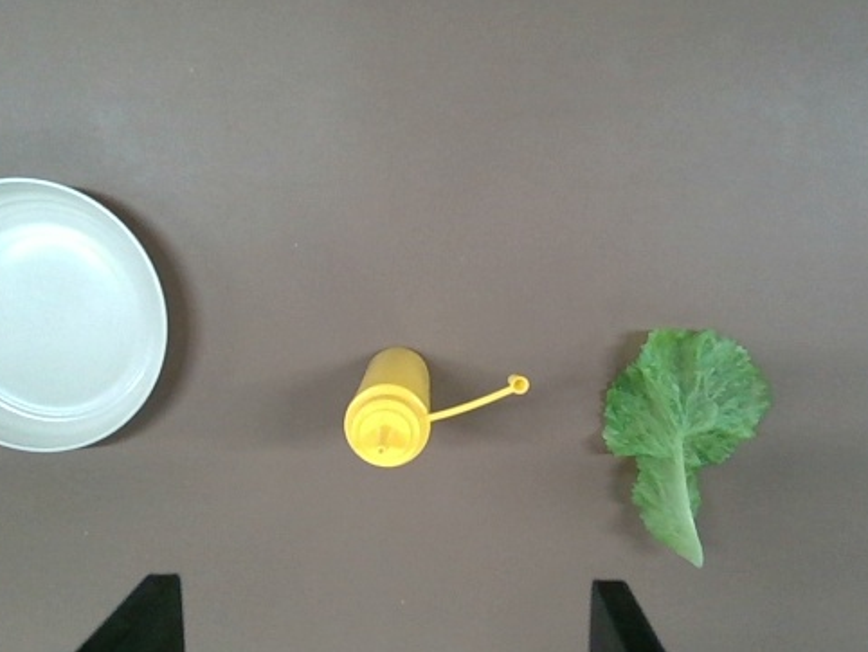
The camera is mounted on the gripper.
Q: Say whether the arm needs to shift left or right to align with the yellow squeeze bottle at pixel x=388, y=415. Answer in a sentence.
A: With the gripper as reference, the yellow squeeze bottle at pixel x=388, y=415 sits to the left.
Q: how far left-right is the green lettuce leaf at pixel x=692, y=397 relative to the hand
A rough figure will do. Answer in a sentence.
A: The horizontal offset in the image from the tool tip to the green lettuce leaf at pixel x=692, y=397 is 20 cm right.
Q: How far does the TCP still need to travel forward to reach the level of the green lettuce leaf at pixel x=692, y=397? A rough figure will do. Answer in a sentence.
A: Looking down the gripper's axis, the fingertips are behind the green lettuce leaf at pixel x=692, y=397 by 34 cm.
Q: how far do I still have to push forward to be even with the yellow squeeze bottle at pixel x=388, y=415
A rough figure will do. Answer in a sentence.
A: The along-axis distance from the fingertips to the yellow squeeze bottle at pixel x=388, y=415 works out to 21 cm.
